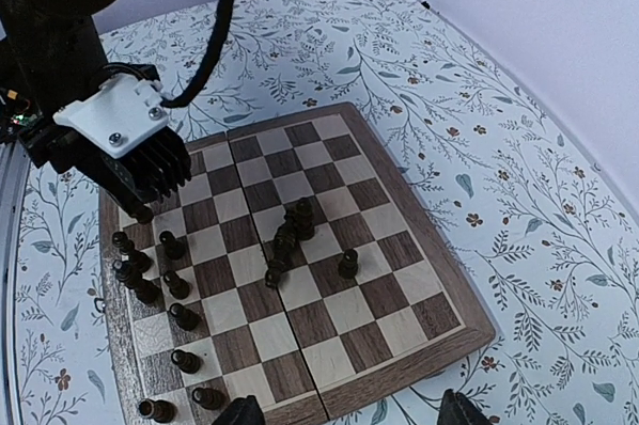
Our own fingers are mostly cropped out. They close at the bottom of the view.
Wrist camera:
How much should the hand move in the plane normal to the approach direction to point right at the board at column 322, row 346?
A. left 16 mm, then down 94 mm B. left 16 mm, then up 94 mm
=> A. left 16 mm, then down 94 mm
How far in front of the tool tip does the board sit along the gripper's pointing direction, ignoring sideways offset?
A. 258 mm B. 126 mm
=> B. 126 mm
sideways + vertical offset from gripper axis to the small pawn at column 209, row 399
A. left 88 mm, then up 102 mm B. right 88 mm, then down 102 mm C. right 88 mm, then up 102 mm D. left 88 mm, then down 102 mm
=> D. left 88 mm, then down 102 mm
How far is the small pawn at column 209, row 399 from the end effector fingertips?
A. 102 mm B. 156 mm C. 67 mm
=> B. 156 mm
